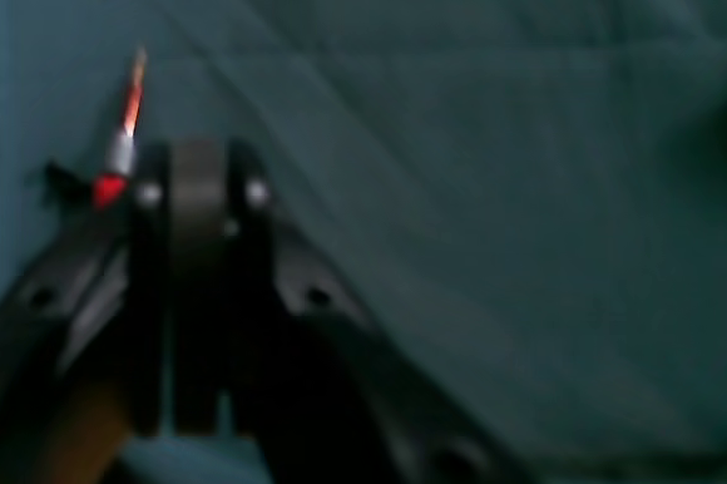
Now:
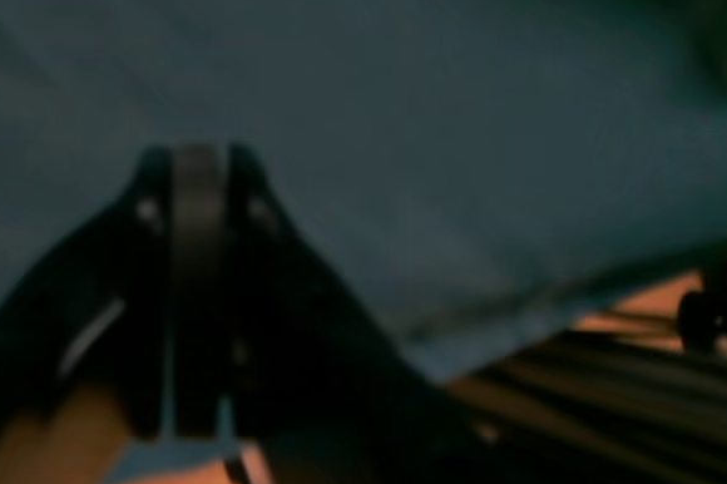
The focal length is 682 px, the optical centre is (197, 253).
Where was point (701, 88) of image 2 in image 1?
out of view
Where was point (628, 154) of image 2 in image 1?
out of view
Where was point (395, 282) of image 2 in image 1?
[592, 420]
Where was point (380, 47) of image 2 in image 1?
[595, 236]
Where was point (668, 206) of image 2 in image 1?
out of view
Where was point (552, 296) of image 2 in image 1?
out of view
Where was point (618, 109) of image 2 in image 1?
out of view
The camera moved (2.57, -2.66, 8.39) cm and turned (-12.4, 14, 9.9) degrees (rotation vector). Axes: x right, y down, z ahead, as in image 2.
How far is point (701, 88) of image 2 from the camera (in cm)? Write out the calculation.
Same point in image 1: out of view, so can't triangulate
Depth ≈ 23.5 cm
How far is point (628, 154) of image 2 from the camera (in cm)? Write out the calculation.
Same point in image 1: out of view, so can't triangulate
Depth ≈ 22.9 cm
